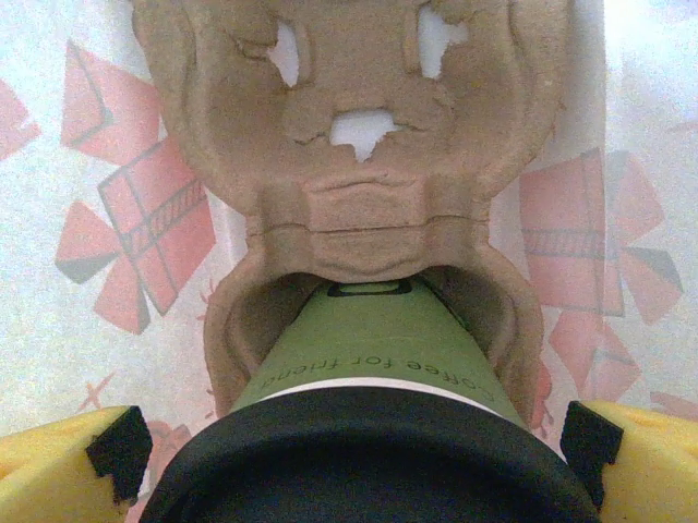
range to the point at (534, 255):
17.6 centimetres
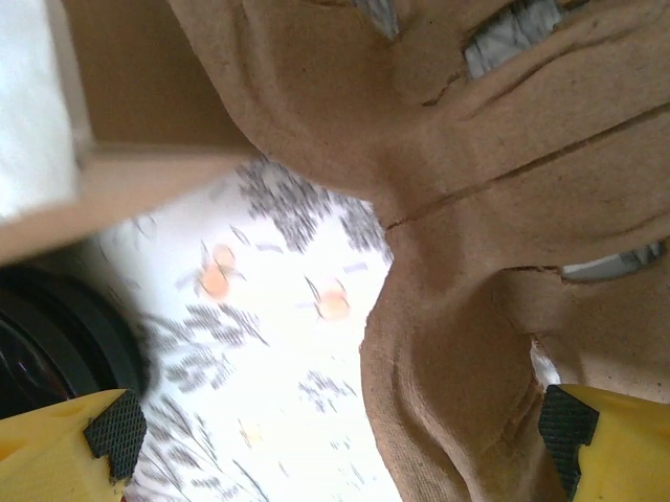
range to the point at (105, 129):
8.1 centimetres
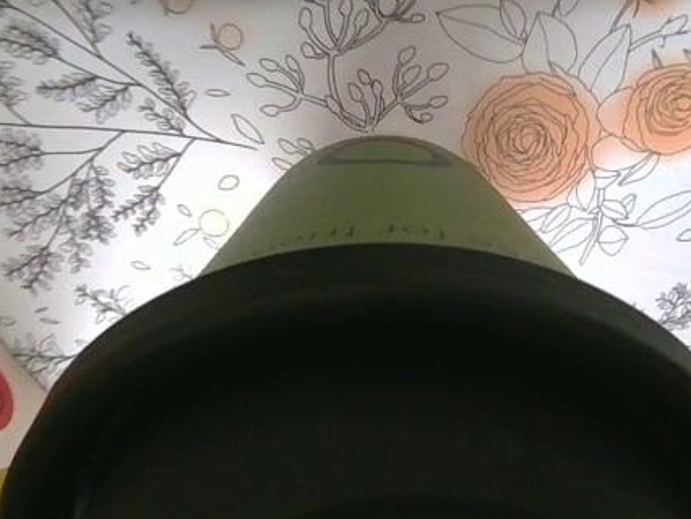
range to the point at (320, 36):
17.3 centimetres
